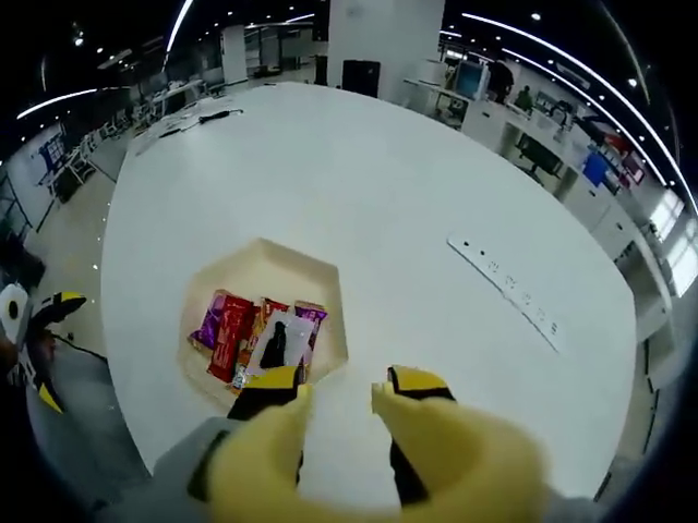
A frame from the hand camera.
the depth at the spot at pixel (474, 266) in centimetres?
32.8 centimeters
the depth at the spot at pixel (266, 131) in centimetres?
58.3 centimeters
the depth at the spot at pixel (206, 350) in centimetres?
21.2 centimeters
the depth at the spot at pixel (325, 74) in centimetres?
237.4 centimeters
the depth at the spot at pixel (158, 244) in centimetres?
31.3 centimeters
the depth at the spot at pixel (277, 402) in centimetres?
6.7 centimeters
